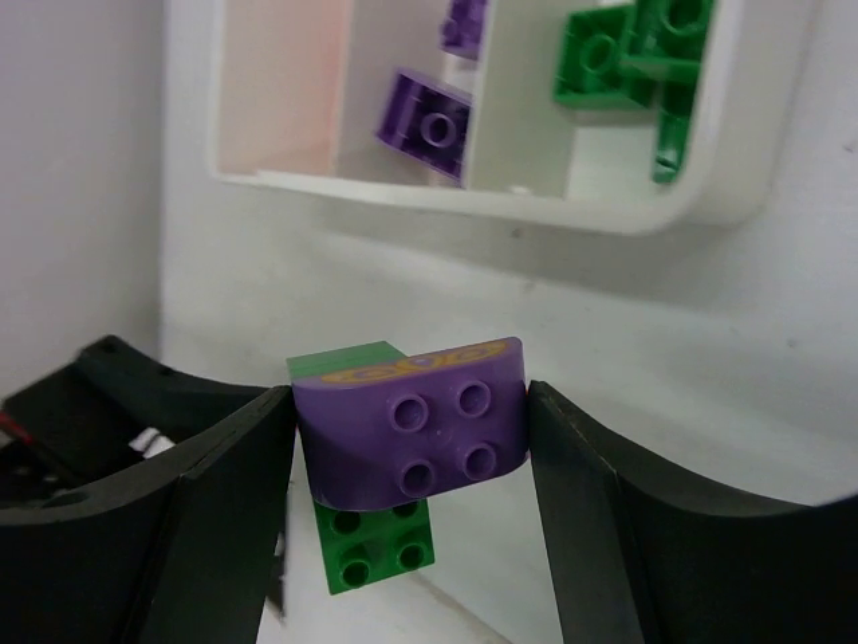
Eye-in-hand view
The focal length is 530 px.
Which side of the green lego at x=587, y=83, right or left as the camera sees it, would you poke so that it slides closer to the purple lego at x=406, y=430?

right

If one person said the green lego at x=587, y=83 is left of the purple lego at x=406, y=430 and another said the purple lego at x=406, y=430 is left of the green lego at x=587, y=83, which claim would be right, the first claim or the second claim?

the second claim

To focus on the green lego at x=587, y=83 instead of the purple lego at x=406, y=430, should a photographer set the lens farther or nearer?

farther

If someone wrongly assumed the green lego at x=587, y=83 and the purple lego at x=406, y=430 were equally far from the camera, would they underestimate or overestimate how big the green lego at x=587, y=83 is compared with the purple lego at x=406, y=430?

underestimate

With image rows numbered from the top starting at zero, is the row number of the purple brick at x=453, y=32 smaller than that of the purple lego at x=406, y=430?

yes

Taking the top-left corner as the origin, which would have the maximum y pixel coordinate, the purple lego at x=406, y=430 or the green lego at x=587, y=83?

the purple lego

